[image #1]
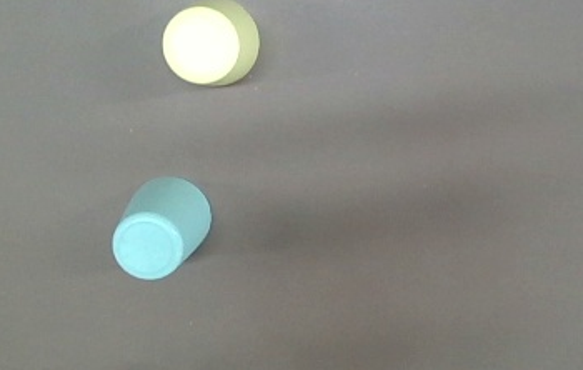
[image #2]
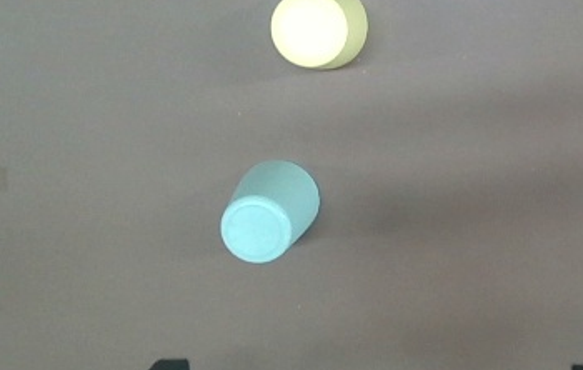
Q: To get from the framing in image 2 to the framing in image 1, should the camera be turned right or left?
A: right
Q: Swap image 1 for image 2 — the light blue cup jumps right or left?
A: right
